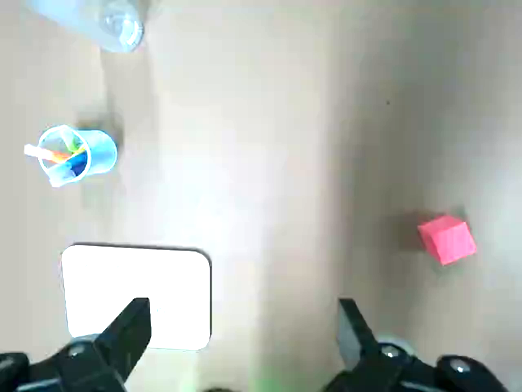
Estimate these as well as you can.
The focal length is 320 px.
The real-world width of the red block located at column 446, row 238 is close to 8.0 cm.
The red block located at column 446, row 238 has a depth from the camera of 55.3 cm.
